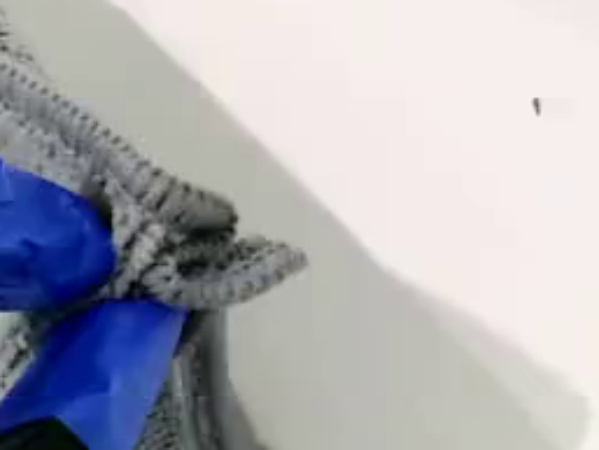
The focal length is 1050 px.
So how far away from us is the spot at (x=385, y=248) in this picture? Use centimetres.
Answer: The distance between the lens and the spot at (x=385, y=248) is 18.6 cm.
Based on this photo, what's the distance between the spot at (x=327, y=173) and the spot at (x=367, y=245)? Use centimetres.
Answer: The distance separating the spot at (x=327, y=173) and the spot at (x=367, y=245) is roughly 1.6 cm.
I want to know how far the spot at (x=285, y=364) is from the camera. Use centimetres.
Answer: Relative to the camera, the spot at (x=285, y=364) sits at a depth of 19.8 cm.
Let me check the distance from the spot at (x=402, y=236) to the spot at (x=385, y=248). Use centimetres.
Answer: Measured point to point, the spot at (x=402, y=236) and the spot at (x=385, y=248) are 0.4 cm apart.
